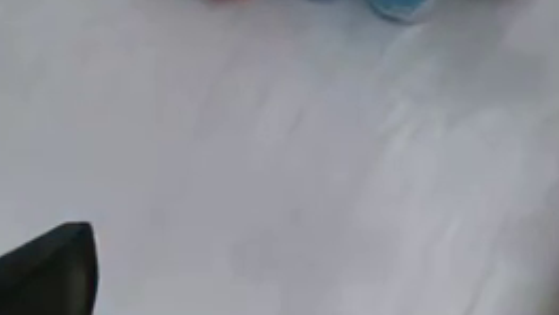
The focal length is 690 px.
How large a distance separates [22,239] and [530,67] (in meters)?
0.328

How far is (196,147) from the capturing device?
42.2 cm

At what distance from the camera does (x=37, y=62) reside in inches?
17.00

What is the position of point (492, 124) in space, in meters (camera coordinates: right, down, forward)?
(0.128, -0.020, 0.416)

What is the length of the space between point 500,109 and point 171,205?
0.208 metres

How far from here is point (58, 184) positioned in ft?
1.392

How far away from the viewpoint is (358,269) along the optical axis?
1.350 feet

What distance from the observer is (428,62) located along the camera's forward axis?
421mm

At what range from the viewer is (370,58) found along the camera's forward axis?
1.386ft

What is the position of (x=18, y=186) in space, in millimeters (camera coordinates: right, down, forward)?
(-163, 18, 425)

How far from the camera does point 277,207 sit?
417 millimetres

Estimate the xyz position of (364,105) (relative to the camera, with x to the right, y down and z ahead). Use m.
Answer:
(0.052, -0.032, 0.420)

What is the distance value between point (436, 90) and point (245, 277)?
0.162 meters

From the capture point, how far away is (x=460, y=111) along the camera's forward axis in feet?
1.369

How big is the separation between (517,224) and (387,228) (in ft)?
0.252

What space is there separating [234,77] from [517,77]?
0.172m

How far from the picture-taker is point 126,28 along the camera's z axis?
0.431m

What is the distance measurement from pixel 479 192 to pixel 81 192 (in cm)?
24.2
